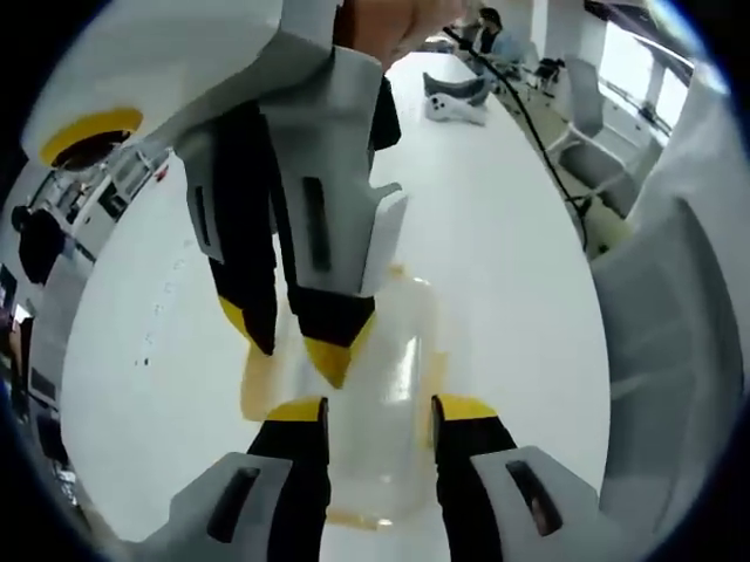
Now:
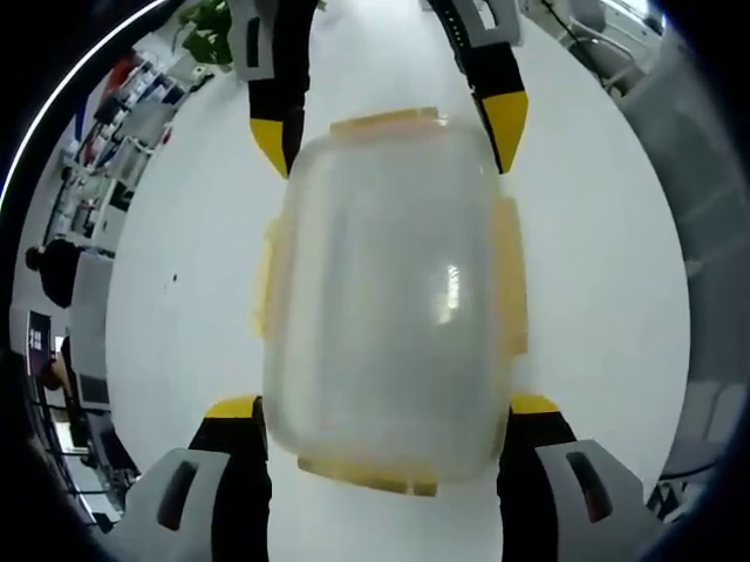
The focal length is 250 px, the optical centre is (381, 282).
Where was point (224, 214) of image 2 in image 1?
[196, 329]
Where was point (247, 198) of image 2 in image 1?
[218, 325]
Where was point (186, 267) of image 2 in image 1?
[158, 359]
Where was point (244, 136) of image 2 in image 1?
hidden
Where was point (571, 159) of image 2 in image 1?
[514, 355]
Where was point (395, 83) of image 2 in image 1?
hidden
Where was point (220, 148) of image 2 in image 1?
hidden
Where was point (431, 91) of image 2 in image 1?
[402, 260]
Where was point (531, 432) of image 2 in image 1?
on the gripper
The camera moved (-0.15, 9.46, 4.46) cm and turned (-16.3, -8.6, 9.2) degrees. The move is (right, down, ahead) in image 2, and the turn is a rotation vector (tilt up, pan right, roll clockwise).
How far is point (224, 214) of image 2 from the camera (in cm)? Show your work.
Same point in image 1: (196, 329)
Lens distortion: too large to triangulate
Depth by eye: about 24.1 cm
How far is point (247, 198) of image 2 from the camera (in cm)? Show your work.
Same point in image 1: (218, 325)
Lens distortion: too large to triangulate
Depth by eye: about 23.3 cm
